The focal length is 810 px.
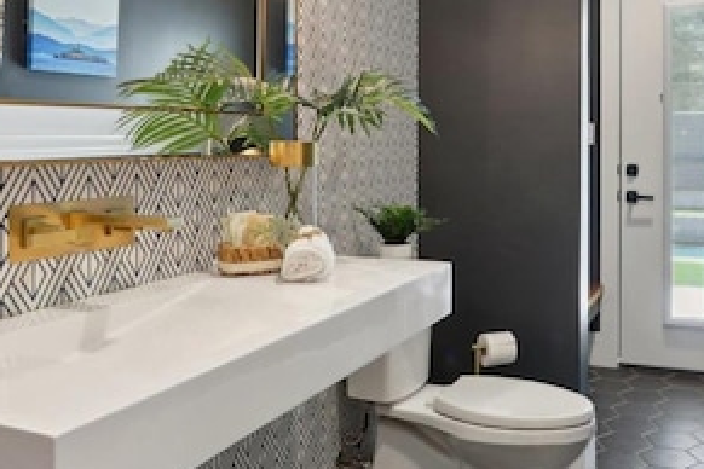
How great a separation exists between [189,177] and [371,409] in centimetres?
124

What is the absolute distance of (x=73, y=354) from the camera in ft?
4.39

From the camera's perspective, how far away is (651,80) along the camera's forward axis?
406 centimetres

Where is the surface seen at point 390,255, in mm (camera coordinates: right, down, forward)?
(129, 60, 2599)

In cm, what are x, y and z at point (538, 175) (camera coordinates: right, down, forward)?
(69, -22, 291)

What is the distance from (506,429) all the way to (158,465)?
1.37 m

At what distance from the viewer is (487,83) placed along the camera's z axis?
9.76 ft

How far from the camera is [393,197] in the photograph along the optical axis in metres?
2.94

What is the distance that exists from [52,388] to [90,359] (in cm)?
14

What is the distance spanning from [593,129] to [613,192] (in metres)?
0.35

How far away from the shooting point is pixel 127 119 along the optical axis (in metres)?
1.75

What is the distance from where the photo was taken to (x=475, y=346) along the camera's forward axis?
110 inches

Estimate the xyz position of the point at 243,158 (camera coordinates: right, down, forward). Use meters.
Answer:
(-0.28, -0.20, 2.14)

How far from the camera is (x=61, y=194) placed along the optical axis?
5.34ft

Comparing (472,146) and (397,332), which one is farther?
(472,146)

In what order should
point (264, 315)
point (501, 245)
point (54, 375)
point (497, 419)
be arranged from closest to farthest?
1. point (54, 375)
2. point (264, 315)
3. point (497, 419)
4. point (501, 245)

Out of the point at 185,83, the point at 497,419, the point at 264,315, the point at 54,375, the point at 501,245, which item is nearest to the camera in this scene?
the point at 54,375

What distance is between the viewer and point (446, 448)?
2534 mm

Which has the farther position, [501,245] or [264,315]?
[501,245]

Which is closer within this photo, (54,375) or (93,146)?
(54,375)

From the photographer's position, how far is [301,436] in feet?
8.17

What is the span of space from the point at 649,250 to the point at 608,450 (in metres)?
1.34

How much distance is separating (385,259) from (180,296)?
784 mm
